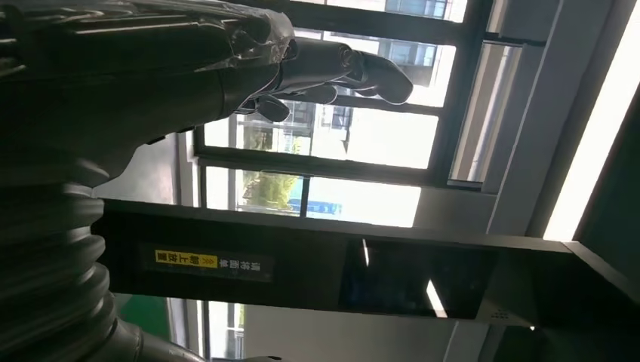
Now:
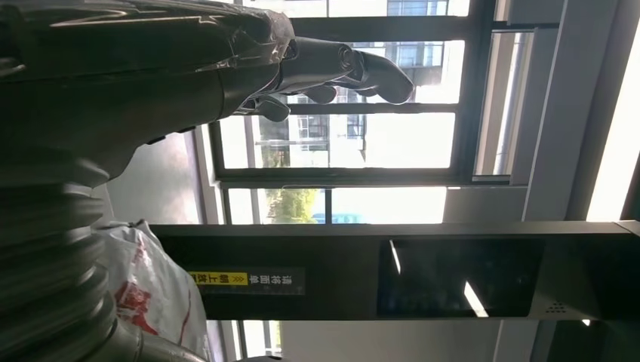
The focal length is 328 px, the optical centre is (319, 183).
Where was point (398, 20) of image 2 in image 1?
[396, 18]
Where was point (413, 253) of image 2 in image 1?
[381, 253]
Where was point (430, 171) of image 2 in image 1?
[408, 170]
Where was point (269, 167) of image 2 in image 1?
[250, 149]
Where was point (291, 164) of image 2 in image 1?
[273, 147]
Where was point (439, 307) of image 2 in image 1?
[399, 304]
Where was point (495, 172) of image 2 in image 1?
[469, 178]
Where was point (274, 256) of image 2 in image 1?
[246, 242]
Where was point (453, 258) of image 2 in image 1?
[415, 261]
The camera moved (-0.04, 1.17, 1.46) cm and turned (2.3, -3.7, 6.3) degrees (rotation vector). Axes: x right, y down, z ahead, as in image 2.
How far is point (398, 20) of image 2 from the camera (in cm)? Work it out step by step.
Match in image 1: (396, 18)
Lens distortion: small
Corrected for the turn = (396, 18) rotated by (-2.3, 3.7, -6.3) degrees = (399, 23)
Parallax in y = 23 - 20 = 3 px, too small to triangulate
Depth ~ 228.0 cm
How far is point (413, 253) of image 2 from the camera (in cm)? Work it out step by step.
Match in image 1: (381, 253)
Lens distortion: small
Corrected for the turn = (381, 253) rotated by (-2.3, 3.7, -6.3) degrees = (412, 259)
Parallax in y = 259 - 253 = 6 px, too small to triangulate
Depth ~ 42.4 cm
